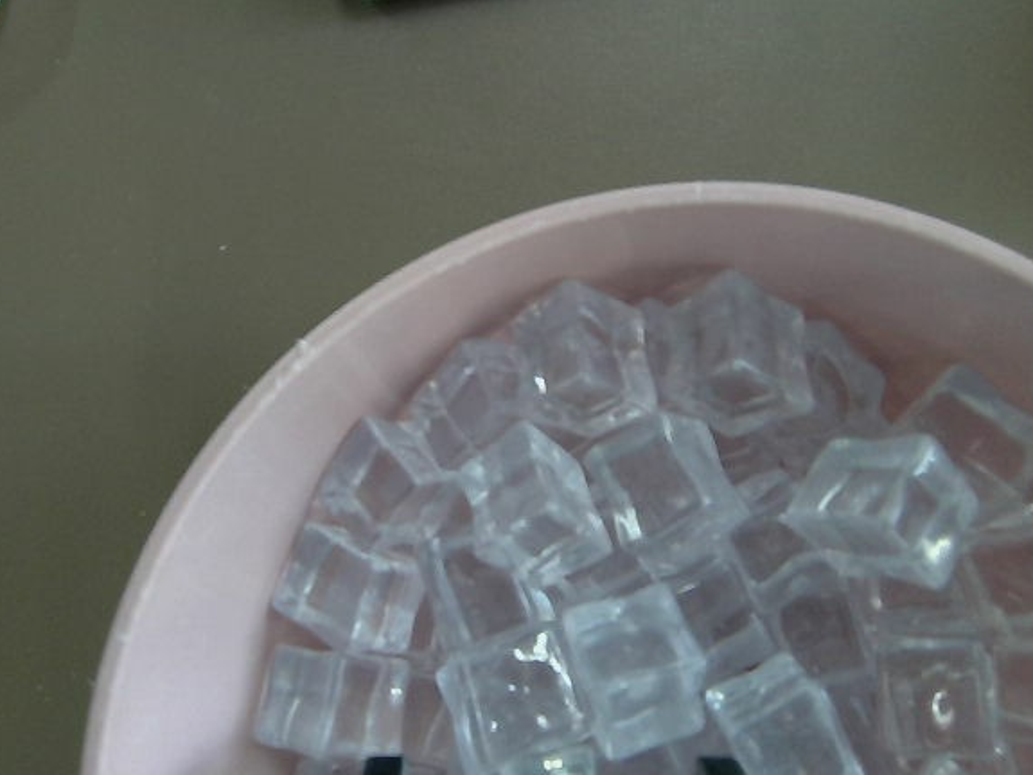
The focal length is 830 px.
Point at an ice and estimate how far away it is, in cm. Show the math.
Pixel: (884, 504)
Edges: (855, 574), (912, 435)
Apparent span = sqrt((912 - 855)^2 + (574 - 435)^2) = 150 px
Actual span: about 3.0 cm
Depth = focal length * actual span / apparent span = 830 * 3.0 / 150 = 16.6 cm
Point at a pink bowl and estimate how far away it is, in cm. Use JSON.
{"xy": [926, 290], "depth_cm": 14.1}
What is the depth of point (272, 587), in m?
0.174
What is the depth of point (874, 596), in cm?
16.4
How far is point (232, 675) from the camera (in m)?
0.166
